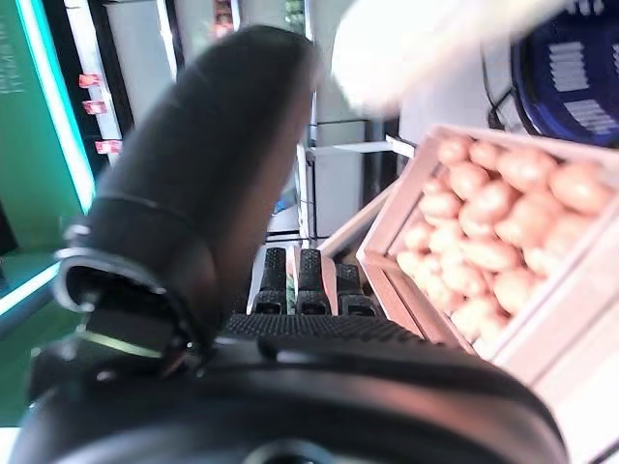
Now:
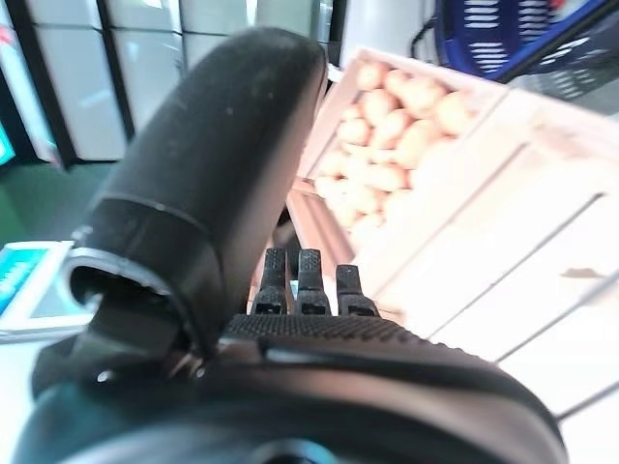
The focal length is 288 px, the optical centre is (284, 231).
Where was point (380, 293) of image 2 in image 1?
hidden
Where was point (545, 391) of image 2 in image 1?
out of view
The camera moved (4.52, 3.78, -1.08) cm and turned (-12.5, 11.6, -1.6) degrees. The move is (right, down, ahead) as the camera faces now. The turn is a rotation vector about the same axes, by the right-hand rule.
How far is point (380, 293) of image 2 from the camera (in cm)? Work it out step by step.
Match in image 1: hidden, so can't triangulate
Estimated depth ≈ 48.3 cm
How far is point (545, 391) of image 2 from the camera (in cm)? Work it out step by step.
Match in image 1: out of view, so can't triangulate
Estimated depth ≈ 31.5 cm
